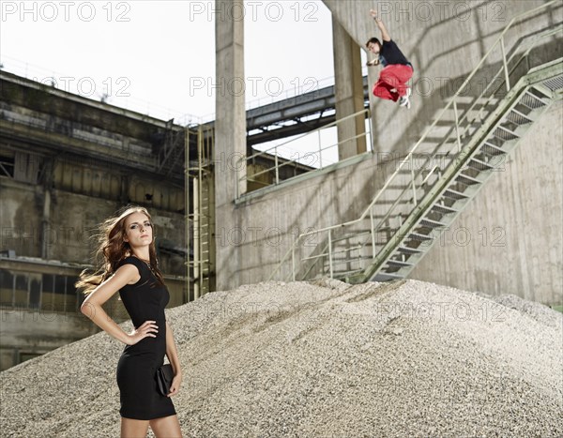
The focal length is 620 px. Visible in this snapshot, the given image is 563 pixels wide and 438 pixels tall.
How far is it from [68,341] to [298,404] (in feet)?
57.8

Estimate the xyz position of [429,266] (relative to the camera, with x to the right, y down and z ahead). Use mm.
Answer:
(2973, 963, 12453)

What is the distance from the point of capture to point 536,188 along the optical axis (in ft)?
36.2

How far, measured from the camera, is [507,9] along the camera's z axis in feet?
39.4

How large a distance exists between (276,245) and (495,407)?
10463 millimetres

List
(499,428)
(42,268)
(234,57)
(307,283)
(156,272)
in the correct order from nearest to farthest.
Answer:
1. (156,272)
2. (499,428)
3. (307,283)
4. (234,57)
5. (42,268)

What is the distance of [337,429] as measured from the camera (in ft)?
17.8

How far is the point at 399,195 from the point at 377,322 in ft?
19.1

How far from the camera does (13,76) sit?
24.9 metres

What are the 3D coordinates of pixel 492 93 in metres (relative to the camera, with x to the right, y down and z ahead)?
(4.05, -2.42, 11.90)

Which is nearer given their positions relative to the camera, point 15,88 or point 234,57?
point 234,57

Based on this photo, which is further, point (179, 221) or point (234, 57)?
point (179, 221)

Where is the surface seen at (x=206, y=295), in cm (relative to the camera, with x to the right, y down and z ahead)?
(-141, 145, 1169)

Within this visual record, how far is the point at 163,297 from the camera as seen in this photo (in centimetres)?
339

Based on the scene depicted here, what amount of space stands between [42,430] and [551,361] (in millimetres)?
5967

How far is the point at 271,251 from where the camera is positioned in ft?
51.3

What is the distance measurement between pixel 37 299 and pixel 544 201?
1707 cm

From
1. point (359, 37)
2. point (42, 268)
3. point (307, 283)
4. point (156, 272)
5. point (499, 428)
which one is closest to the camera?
point (156, 272)

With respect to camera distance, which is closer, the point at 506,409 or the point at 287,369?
the point at 506,409

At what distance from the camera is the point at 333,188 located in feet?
47.2

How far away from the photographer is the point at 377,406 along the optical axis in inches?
220

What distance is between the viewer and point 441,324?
288 inches

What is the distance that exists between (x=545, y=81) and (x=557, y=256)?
296 cm
